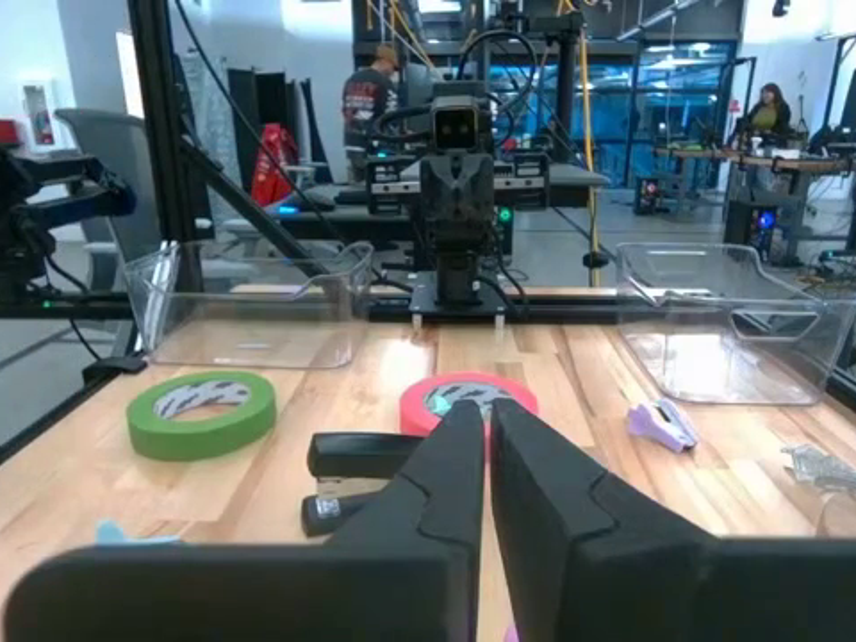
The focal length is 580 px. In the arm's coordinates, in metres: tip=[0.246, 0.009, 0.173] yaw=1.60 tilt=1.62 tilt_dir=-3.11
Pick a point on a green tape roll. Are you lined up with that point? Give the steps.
Green tape roll: at (170, 439)
Where the gripper would land if lowered vertically: below the image
Error right in the image ~ -0.213 m
Error up in the image ~ 0.301 m
Image right, in the arm's axes = (cos(yaw), sin(yaw)) = (cos(1.60), sin(1.60)) = (-0.029, 1.000)
Image up, in the arm's axes = (-sin(yaw), cos(yaw)) = (-1.000, -0.029)
Move = error right * image right + error up * image up = -0.213 * (-0.029, 1.000) + 0.301 * (-1.000, -0.029) = (-0.295, -0.222) m
Goal = tip + move = (0.246, 0.009) + (-0.295, -0.222) = (-0.049, -0.213) m
Length of the move = sqrt((-0.295)**2 + (-0.222)**2) = 0.369 m
Lined up (within 0.02 m)? 0.369 >= 0.02, so no
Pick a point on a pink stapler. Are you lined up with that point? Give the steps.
Pink stapler: at (657, 421)
Where the gripper would land if lowered vertically: below the image
Error right in the image ~ 0.179 m
Error up in the image ~ 0.335 m
Image right, in the arm's axes = (cos(yaw), sin(yaw)) = (cos(1.60), sin(1.60)) = (-0.029, 1.000)
Image up, in the arm's axes = (-sin(yaw), cos(yaw)) = (-1.000, -0.029)
Move = error right * image right + error up * image up = 0.179 * (-0.029, 1.000) + 0.335 * (-1.000, -0.029) = (-0.340, 0.169) m
Goal = tip + move = (0.246, 0.009) + (-0.340, 0.169) = (-0.094, 0.178) m
Length of the move = sqrt((-0.340)**2 + 0.169**2) = 0.380 m
Lined up (within 0.02 m)? 0.380 >= 0.02, so no
